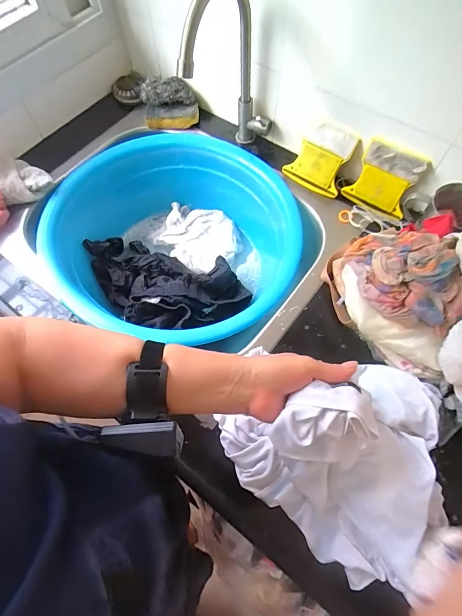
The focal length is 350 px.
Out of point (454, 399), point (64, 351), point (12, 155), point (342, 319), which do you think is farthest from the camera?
point (12, 155)

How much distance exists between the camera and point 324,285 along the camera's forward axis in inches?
21.74

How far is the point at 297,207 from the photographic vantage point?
65.0 centimetres

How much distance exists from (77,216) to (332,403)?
642mm

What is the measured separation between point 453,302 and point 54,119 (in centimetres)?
78.9

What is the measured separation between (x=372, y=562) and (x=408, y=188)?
52.6 centimetres

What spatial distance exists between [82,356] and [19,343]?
0.050m

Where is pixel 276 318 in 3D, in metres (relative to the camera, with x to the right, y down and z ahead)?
(0.072, 0.016, 0.539)

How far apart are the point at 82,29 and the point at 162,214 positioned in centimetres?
37.3

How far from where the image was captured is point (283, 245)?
0.645 metres

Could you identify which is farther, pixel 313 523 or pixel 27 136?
pixel 27 136

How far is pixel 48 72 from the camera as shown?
2.192 ft

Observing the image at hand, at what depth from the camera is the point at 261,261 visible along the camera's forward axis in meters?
0.755

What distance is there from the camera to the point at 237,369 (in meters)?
0.338

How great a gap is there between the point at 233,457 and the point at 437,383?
0.284 metres

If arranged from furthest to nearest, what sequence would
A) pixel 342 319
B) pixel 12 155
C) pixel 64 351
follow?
pixel 12 155
pixel 342 319
pixel 64 351

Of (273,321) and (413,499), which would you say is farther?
(273,321)

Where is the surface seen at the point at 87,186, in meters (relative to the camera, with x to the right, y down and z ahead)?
(-0.301, -0.255, 0.725)

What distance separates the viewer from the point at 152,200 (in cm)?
80.0

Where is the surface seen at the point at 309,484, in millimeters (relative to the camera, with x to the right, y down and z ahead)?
(92, 208, 407)

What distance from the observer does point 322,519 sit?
1.320 feet

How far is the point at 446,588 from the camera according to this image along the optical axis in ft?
0.971
